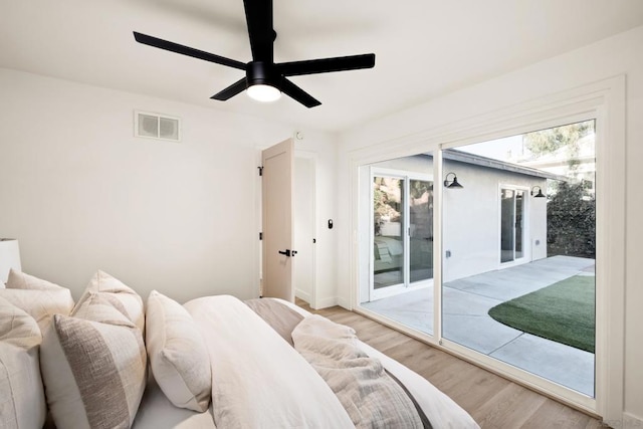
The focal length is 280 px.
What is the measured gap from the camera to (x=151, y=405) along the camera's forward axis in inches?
42.8

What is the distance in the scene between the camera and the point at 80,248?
2.60m

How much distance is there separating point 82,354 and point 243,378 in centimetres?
54

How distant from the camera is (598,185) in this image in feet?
6.38

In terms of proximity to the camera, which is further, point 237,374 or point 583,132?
point 583,132

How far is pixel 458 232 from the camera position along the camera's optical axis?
3066 mm

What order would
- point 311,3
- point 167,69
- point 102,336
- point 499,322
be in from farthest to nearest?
point 499,322 > point 167,69 > point 311,3 > point 102,336

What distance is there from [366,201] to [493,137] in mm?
1870

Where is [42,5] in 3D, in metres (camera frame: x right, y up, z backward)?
(-1.61, 1.21, -1.62)

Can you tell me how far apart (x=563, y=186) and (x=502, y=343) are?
1505mm

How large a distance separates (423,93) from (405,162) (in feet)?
3.61

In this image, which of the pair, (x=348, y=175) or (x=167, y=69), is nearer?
(x=167, y=69)

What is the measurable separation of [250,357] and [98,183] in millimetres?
2467

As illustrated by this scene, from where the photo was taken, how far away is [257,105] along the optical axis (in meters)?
3.15

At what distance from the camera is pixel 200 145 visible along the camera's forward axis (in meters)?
3.16

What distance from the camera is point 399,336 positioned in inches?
126

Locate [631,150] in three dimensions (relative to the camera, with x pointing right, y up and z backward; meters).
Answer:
(1.99, 0.41, -1.80)

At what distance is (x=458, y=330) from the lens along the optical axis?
2.94 meters

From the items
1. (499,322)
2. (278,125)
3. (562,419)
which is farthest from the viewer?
(278,125)

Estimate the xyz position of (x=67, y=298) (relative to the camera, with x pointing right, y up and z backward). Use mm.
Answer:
(-1239, -412, -1372)

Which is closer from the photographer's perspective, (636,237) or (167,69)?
(636,237)

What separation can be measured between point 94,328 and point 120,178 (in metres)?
2.25

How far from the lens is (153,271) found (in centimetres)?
291
